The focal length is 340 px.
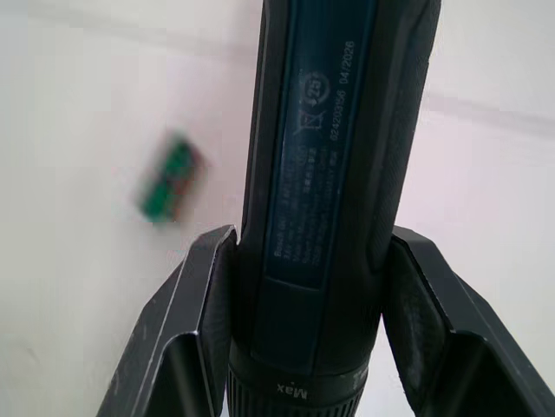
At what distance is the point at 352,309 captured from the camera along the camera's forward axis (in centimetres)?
7.3

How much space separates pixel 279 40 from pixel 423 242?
0.053 metres

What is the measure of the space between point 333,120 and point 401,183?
0.069ft

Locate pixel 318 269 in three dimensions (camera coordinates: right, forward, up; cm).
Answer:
(0.8, 6.9, -1.3)

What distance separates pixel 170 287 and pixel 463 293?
0.183ft

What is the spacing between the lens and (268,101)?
0.222 feet

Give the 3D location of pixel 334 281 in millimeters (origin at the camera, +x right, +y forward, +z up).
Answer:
(12, 70, -16)

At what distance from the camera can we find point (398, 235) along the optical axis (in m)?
0.078

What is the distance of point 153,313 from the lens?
0.062m

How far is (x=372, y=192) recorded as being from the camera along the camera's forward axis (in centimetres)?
6.6

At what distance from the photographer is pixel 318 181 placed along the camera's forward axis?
0.066 m

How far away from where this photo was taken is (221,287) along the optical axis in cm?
7.3

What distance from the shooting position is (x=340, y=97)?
6.2 cm

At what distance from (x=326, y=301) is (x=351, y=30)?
5.2cm

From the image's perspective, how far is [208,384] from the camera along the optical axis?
2.51 inches

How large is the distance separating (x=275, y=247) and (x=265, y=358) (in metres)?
0.027

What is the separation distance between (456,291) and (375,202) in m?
0.022

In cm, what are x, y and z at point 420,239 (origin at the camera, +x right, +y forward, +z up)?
(3.3, 7.8, -0.8)
